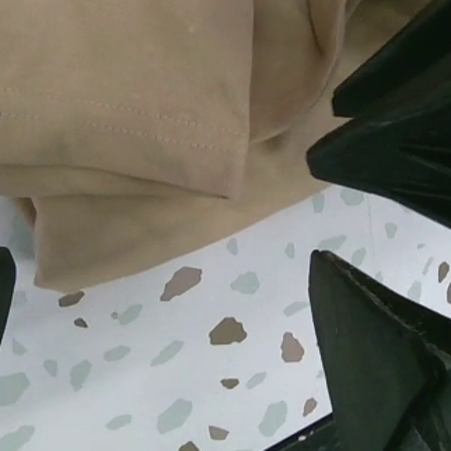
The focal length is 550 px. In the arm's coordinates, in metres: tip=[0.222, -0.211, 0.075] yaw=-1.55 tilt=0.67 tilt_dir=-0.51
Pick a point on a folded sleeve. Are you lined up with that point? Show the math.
Folded sleeve: pixel (104, 53)
Where the gripper would land if lowered vertically: (117, 210)
Error right in the image ≈ -0.003 m
Error up in the image ≈ 0.052 m
Image right, in the arm's axes = (cos(yaw), sin(yaw)) = (cos(-1.55), sin(-1.55)) = (0.021, -1.000)
Image up, in the arm's axes = (-sin(yaw), cos(yaw)) = (1.000, 0.021)
Move = error right * image right + error up * image up = -0.003 * (0.021, -1.000) + 0.052 * (1.000, 0.021) = (0.052, 0.004) m
Target = tip + move = (0.222, -0.211) + (0.052, 0.004) = (0.274, -0.207) m
Distance to move = sqrt(0.052^2 + 0.004^2) = 0.052 m
Lined up (within 0.02 m)? 0.052 >= 0.02, so no
